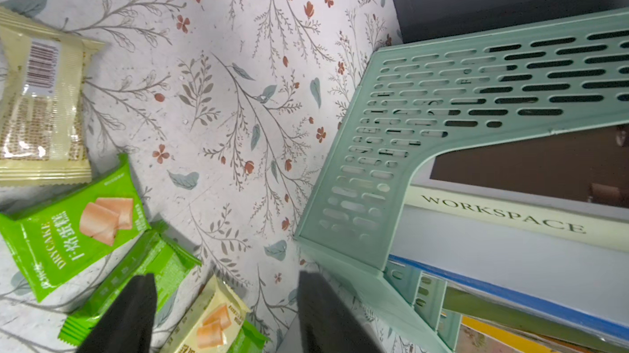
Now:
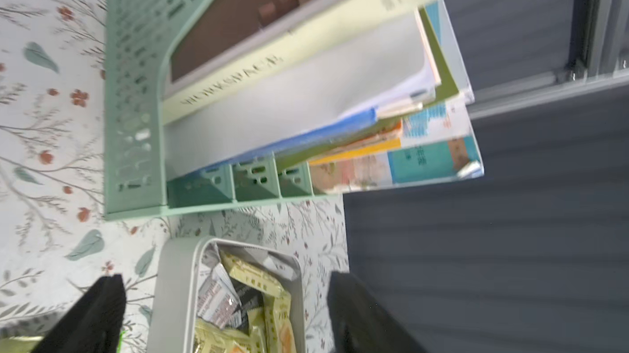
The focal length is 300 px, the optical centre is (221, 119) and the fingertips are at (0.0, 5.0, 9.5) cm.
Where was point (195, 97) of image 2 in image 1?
[442, 201]
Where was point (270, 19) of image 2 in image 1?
[607, 200]
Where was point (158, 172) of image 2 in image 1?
[385, 240]
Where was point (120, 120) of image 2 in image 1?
[344, 171]
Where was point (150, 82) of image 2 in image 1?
[402, 163]
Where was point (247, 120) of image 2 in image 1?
[474, 249]
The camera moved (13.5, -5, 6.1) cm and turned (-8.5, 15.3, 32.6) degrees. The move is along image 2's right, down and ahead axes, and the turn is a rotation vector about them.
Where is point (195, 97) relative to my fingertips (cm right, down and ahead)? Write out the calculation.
In image 1: (442, 201)
Lens distortion: small
Corrected for the turn = (442, 201) rotated by (8.5, -15.3, -32.6) degrees = (336, 57)
Shift in x = 336 − 195 = 141 px
Pixels from centre = 336 − 221 = 115 px
Depth = (focal length × move right − pixels from centre × move ahead) ÷ shift = (300 × 13.5 − 115 × 6.1) ÷ 141 = (4050 − 701.5) ÷ 141 = 3348.5 ÷ 141 = 23.7 cm
Right of the camera = (x − centre x) × depth ÷ focal length = (195 − 221) × 23.7 ÷ 300 = -2.1 cm
Down from the camera = (y − centre y) × depth ÷ focal length = (97 − 119) × 23.7 ÷ 300 = -1.7 cm
Offset = (right, down, depth) − fingertips = (-2.1, -1.7, 23.7) − (0.0, 5.0, 9.5) = (-2.1, -6.7, 14.2) cm
Is that point where the fingertips would close? no
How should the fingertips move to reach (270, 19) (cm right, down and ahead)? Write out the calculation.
In image 1: (607, 200)
Lens distortion: small
Corrected for the turn = (607, 200) rotated by (8.5, -15.3, -32.6) degrees = (430, -9)
Shift in x = 430 − 270 = 160 px
Pixels from centre = 430 − 221 = 209 px
Depth = (focal length × move right − pixels from centre × move ahead) ÷ shift = (300 × 13.5 − 209 × 6.1) ÷ 160 = (4050 − 1274.9) ÷ 160 = 2775.1 ÷ 160 = 17.3 cm
Right of the camera ≈ 2.8 cm
Down from the camera ≈ -5.5 cm
Offset = (right, down, depth) − fingertips = (2.8, -5.5, 17.3) − (0.0, 5.0, 9.5) = (2.8, -10.5, 7.8) cm
Is that point where the fingertips would close? no
